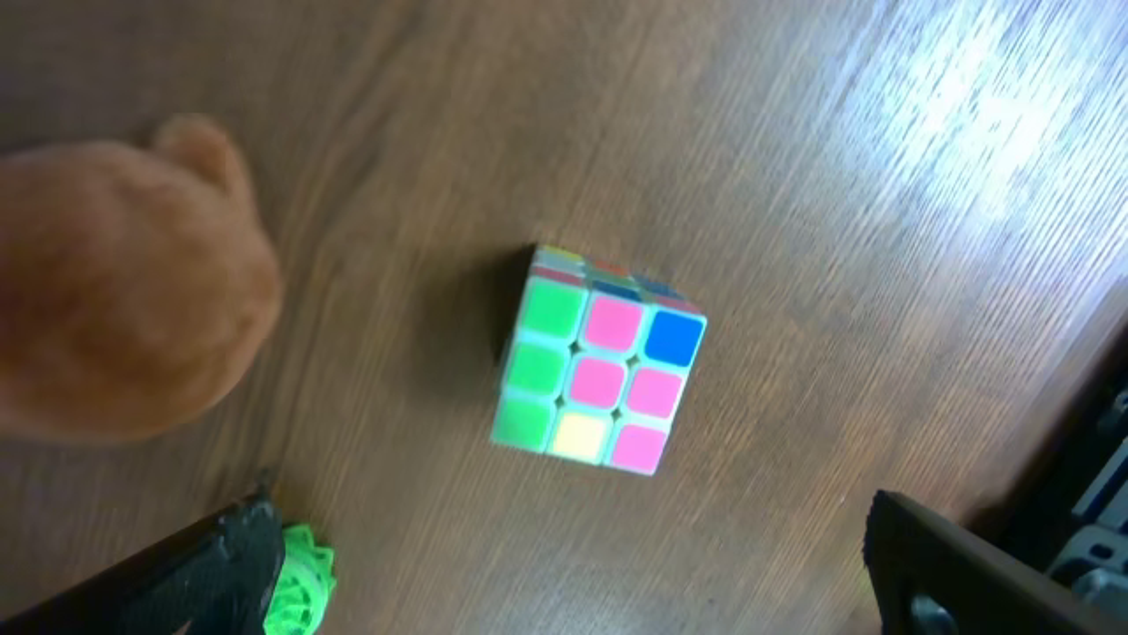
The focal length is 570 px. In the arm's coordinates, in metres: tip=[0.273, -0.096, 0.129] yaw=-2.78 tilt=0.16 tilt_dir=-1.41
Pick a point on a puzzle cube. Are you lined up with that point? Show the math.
Puzzle cube: pixel (608, 332)
Where the gripper would land: (550, 356)
Gap right in the picture ≈ 0.018 m
Gap up in the picture ≈ 0.007 m
Picture right, in the arm's axes = (cos(yaw), sin(yaw)) = (cos(-2.78), sin(-2.78)) = (-0.935, -0.354)
Picture up, in the arm's axes = (-sin(yaw), cos(yaw)) = (0.354, -0.935)
Move = gap right * picture right + gap up * picture up = 0.018 * (-0.935, -0.354) + 0.007 * (0.354, -0.935) = (-0.014, -0.013) m
Goal = tip + move = (0.273, -0.096) + (-0.014, -0.013) = (0.259, -0.109) m
Distance to move = sqrt((-0.014)^2 + (-0.013)^2) = 0.019 m
Lined up (within 0.02 m)? 0.019 < 0.02, so yes
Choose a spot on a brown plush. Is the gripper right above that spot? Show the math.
Brown plush: pixel (143, 281)
Where the gripper would land: (550, 356)
Gap right in the picture ≈ -0.109 m
Gap up in the picture ≈ 0.026 m
Picture right, in the arm's axes = (cos(yaw), sin(yaw)) = (cos(-2.78), sin(-2.78)) = (-0.935, -0.354)
Picture up, in the arm's axes = (-sin(yaw), cos(yaw)) = (0.354, -0.935)
Move = gap right * picture right + gap up * picture up = -0.109 * (-0.935, -0.354) + 0.026 * (0.354, -0.935) = (0.111, 0.014) m
Goal = tip + move = (0.273, -0.096) + (0.111, 0.014) = (0.384, -0.082) m
Distance to move = sqrt(0.111^2 + 0.014^2) = 0.112 m
Lined up (within 0.02 m)? 0.112 >= 0.02, so no
